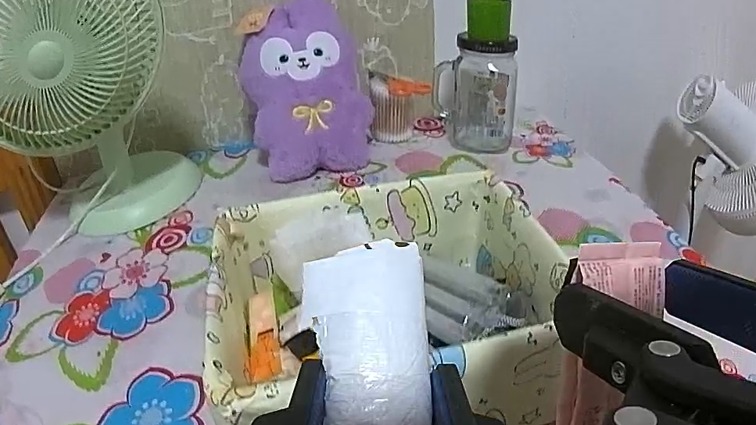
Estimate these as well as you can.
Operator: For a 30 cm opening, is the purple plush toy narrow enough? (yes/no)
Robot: Yes.
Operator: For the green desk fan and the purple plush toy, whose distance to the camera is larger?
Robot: The purple plush toy is farther.
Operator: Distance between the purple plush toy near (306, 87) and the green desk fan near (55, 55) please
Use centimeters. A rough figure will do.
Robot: Approximately 27 cm.
